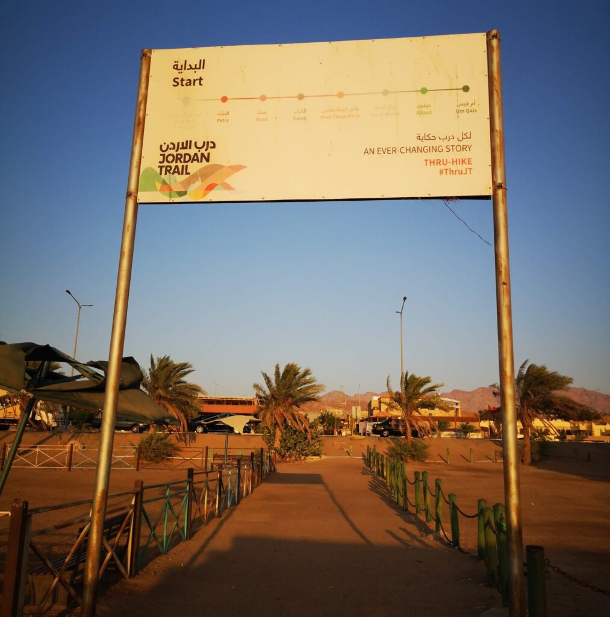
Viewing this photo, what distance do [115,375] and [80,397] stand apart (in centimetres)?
237

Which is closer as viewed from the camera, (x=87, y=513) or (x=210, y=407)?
(x=87, y=513)

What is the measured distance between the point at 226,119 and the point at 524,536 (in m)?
10.2

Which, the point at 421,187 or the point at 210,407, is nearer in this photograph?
the point at 421,187

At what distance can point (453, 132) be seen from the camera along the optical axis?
17.6 feet

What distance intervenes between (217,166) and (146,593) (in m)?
5.20

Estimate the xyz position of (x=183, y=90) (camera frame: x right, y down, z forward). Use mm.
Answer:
(-1380, -2470, 5891)

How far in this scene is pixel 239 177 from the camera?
5.63 meters

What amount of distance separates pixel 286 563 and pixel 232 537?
7.16 feet

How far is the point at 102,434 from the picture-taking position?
4.78 m

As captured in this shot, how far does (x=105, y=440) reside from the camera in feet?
16.0

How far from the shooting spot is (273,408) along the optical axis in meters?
32.0

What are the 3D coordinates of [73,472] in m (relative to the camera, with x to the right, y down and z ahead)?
(-10.24, 7.24, 22.98)

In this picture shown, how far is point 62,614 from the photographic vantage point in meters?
5.29

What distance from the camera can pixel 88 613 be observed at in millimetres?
4535

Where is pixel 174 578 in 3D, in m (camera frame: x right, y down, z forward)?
(-1.79, 3.70, 7.13)

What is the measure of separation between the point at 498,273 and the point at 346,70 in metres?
2.81

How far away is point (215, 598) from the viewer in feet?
20.8

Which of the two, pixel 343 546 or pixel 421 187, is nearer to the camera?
pixel 421 187

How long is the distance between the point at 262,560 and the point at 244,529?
2.68 m

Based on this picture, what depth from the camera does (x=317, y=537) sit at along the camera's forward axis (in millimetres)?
10227

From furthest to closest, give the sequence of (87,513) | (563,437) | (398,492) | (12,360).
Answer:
(563,437) → (398,492) → (87,513) → (12,360)

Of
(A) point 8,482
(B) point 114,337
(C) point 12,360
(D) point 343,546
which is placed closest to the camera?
(B) point 114,337
